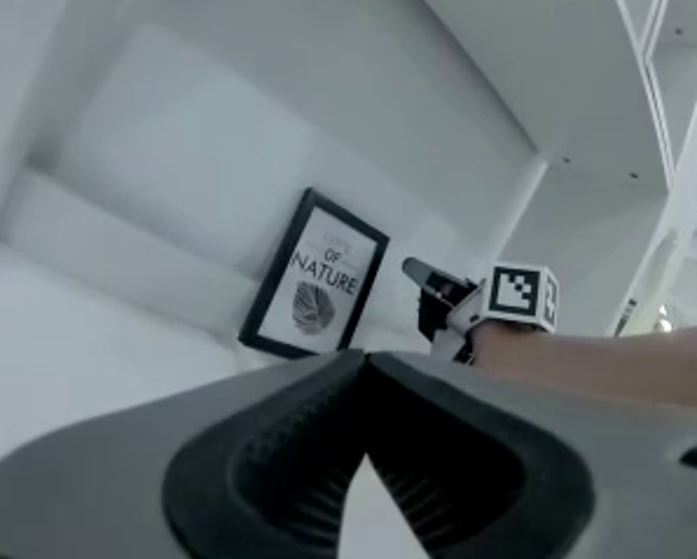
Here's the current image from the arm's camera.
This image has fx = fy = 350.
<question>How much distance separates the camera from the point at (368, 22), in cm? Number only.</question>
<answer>37.0</answer>
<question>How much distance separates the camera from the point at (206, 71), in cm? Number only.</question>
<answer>32.3</answer>
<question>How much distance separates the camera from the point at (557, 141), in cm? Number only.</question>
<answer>53.2</answer>
